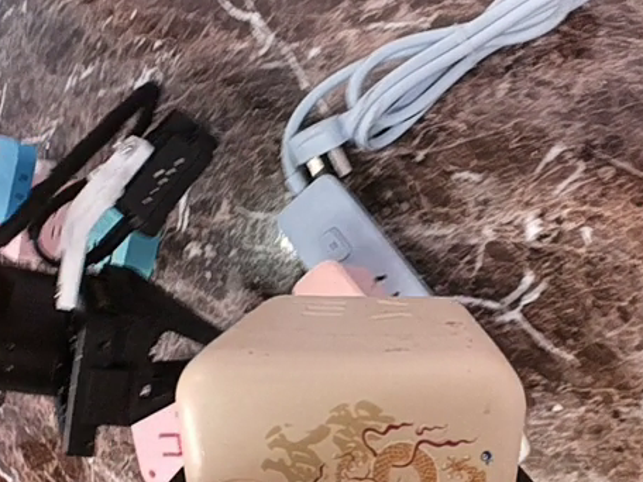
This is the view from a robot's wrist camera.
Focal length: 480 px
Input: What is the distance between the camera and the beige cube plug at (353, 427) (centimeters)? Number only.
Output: 7
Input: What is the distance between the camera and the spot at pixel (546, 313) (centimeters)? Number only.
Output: 24
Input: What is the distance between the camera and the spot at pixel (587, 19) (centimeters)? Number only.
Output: 24
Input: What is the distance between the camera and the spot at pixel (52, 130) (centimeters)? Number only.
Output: 43
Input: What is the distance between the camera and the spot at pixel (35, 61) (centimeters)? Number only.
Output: 46
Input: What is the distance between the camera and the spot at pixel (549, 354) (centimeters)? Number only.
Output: 24
